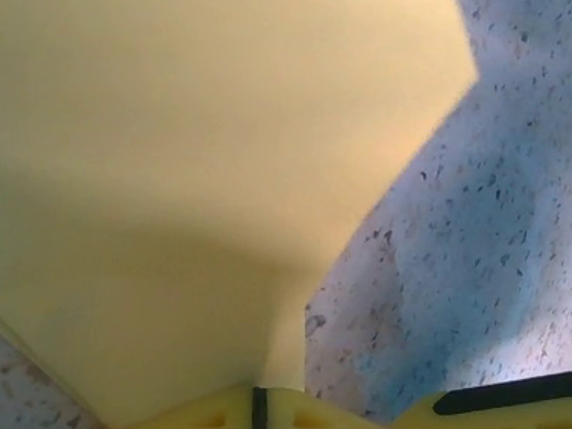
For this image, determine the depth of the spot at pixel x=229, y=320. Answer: around 86 millimeters
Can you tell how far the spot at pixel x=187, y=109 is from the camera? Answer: around 72 millimeters
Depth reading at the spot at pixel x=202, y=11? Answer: around 70 millimeters
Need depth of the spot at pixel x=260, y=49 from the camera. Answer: around 77 millimeters
